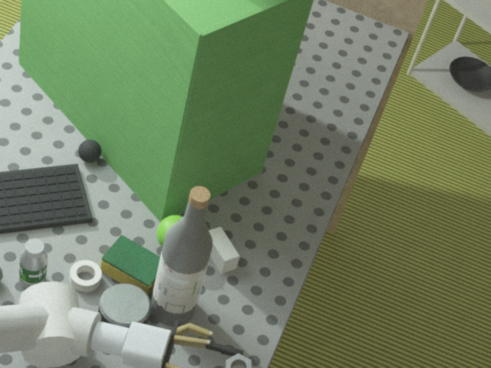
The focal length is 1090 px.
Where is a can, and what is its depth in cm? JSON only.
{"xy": [124, 305], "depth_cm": 178.1}
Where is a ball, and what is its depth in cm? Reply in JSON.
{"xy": [90, 151], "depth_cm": 197.9}
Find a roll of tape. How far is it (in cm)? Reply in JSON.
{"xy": [85, 284], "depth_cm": 181.3}
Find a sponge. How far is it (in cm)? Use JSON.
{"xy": [131, 264], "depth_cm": 183.2}
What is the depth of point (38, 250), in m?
1.748
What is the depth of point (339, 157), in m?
2.137
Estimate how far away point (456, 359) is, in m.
2.766
